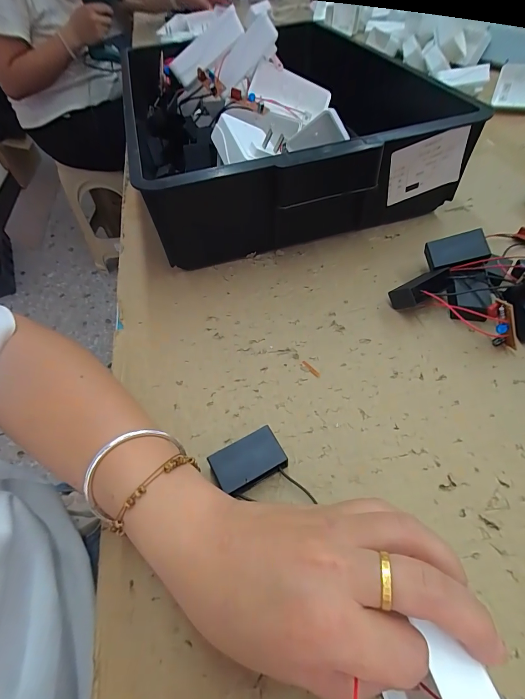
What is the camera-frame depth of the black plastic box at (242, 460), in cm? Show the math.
Opposite edges: (215, 481), (280, 445)
Real span across the view ≈ 5.0 cm
Span in pixels = √((280 − 215)² + (481 − 445)²) = 74 px
Focal length ≈ 340 px
Depth = focal length × real span / span in pixels = 340 × 5.0 / 74 = 23.0 cm
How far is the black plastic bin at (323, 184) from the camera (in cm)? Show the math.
Opposite edges: (128, 164), (492, 107)
Real span across the view ≈ 43.0 cm
Span in pixels = √((492 − 128)² + (164 − 107)²) = 368 px
Depth = focal length × real span / span in pixels = 340 × 43.0 / 368 = 39.7 cm
